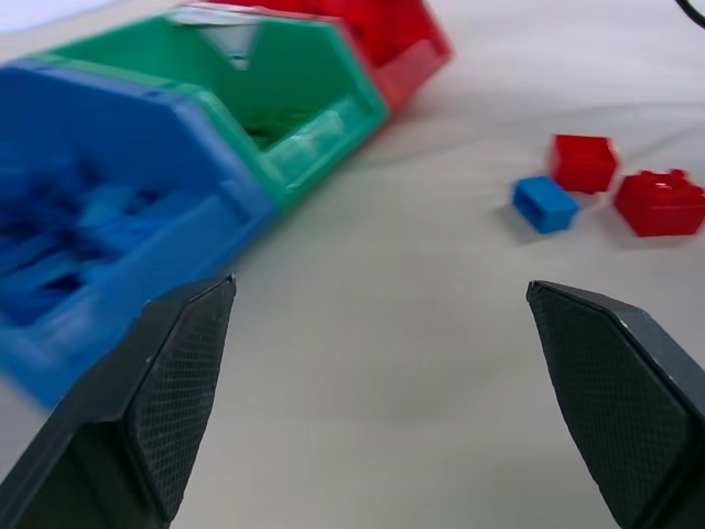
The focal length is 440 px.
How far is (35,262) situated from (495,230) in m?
0.24

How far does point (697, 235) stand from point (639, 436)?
0.710ft

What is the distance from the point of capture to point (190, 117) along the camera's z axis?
196 mm

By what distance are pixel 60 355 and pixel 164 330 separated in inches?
3.97

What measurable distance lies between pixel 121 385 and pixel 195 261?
0.13 m

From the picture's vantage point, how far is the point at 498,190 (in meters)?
0.26

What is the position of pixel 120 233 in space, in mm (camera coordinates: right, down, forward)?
(-115, -16, 215)

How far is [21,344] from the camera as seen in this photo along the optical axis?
0.14m

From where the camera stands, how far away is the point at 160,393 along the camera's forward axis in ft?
0.21

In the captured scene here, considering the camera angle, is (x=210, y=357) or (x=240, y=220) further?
(x=240, y=220)

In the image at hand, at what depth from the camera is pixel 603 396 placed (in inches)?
2.87

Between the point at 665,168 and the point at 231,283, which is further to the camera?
the point at 665,168

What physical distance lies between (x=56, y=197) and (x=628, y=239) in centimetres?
31.6

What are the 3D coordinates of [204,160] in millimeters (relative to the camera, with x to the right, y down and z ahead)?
(-69, -49, 201)

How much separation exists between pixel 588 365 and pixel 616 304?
0.01 meters

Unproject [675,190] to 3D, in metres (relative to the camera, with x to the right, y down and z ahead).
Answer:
(0.165, -0.039, 0.220)

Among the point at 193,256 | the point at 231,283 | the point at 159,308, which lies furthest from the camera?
the point at 193,256

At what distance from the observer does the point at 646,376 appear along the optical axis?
0.210 feet

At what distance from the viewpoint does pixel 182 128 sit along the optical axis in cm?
19.8

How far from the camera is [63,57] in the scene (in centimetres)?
23.8

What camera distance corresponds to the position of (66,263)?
212mm

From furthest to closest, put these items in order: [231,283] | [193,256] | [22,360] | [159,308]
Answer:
[193,256]
[22,360]
[231,283]
[159,308]

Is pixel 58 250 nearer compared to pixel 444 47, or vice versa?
pixel 58 250
